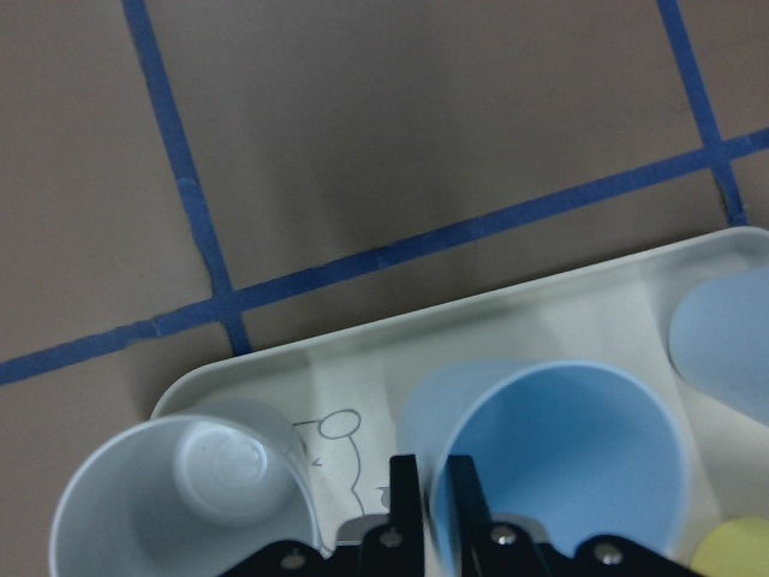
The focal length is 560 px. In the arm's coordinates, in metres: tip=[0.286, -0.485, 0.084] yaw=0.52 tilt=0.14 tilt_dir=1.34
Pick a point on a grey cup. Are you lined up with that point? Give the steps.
Grey cup: at (182, 506)
Where the gripper would land: (404, 434)
Gap right in the image ≈ -0.088 m
Gap up in the image ≈ -0.028 m
Image right, in the arm's axes = (cos(yaw), sin(yaw)) = (cos(0.52), sin(0.52)) = (0.868, 0.497)
Image up, in the arm's axes = (-sin(yaw), cos(yaw)) = (-0.497, 0.868)
Move = gap right · image right + gap up · image up = -0.088 · (0.868, 0.497) + (-0.028) · (-0.497, 0.868) = (-0.062, -0.068) m
Target = tip + move = (0.286, -0.485) + (-0.062, -0.068) = (0.224, -0.553) m
Length of the move = √((-0.062)² + (-0.068)²) = 0.092 m
Lined up (within 0.02 m)? 0.092 ≥ 0.02, so no
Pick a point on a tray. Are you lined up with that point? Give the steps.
Tray: at (481, 315)
Where the gripper would land: (404, 434)
Gap right in the image ≈ 0.037 m
Gap up in the image ≈ 0.046 m
Image right, in the arm's axes = (cos(yaw), sin(yaw)) = (cos(0.52), sin(0.52)) = (0.868, 0.497)
Image up, in the arm's axes = (-sin(yaw), cos(yaw)) = (-0.497, 0.868)
Move = gap right · image right + gap up · image up = 0.037 · (0.868, 0.497) + 0.046 · (-0.497, 0.868) = (0.009, 0.058) m
Target = tip + move = (0.286, -0.485) + (0.009, 0.058) = (0.295, -0.427) m
Length of the move = √(0.009² + 0.058²) = 0.059 m
Lined up (within 0.02 m)? 0.059 ≥ 0.02, so no
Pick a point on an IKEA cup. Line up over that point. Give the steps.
IKEA cup: at (565, 470)
Where the gripper would land: (404, 434)
Gap right in the image ≈ 0.059 m
Gap up in the image ≈ -0.010 m
Image right, in the arm's axes = (cos(yaw), sin(yaw)) = (cos(0.52), sin(0.52)) = (0.868, 0.497)
Image up, in the arm's axes = (-sin(yaw), cos(yaw)) = (-0.497, 0.868)
Move = gap right · image right + gap up · image up = 0.059 · (0.868, 0.497) + (-0.010) · (-0.497, 0.868) = (0.056, 0.021) m
Target = tip + move = (0.286, -0.485) + (0.056, 0.021) = (0.342, -0.464) m
Length of the move = √(0.056² + 0.021²) = 0.060 m
Already lined up (within 0.02 m)? 0.060 ≥ 0.02, so no
